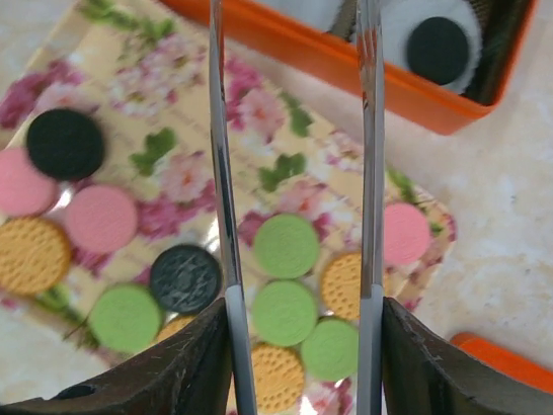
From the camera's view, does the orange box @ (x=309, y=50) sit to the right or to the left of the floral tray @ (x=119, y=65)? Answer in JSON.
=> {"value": "right"}
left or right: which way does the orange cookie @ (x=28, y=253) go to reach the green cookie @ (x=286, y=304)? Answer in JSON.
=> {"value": "right"}
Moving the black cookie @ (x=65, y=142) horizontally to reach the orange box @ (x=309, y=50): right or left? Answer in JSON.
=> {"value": "right"}
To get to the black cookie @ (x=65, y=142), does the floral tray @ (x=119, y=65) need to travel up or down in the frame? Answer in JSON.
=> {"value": "down"}
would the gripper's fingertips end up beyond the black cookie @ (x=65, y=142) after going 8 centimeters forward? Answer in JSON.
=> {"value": false}
